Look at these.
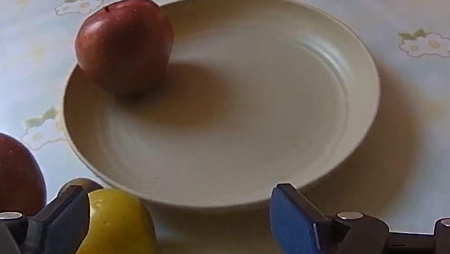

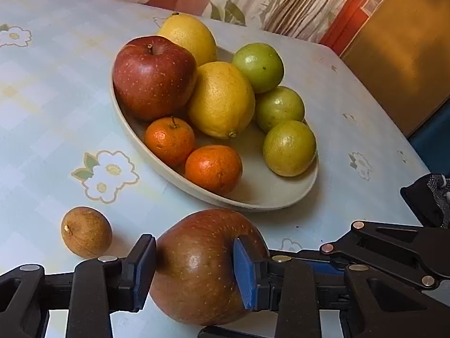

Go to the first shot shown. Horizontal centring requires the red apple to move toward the right.
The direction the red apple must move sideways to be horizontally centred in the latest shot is right.
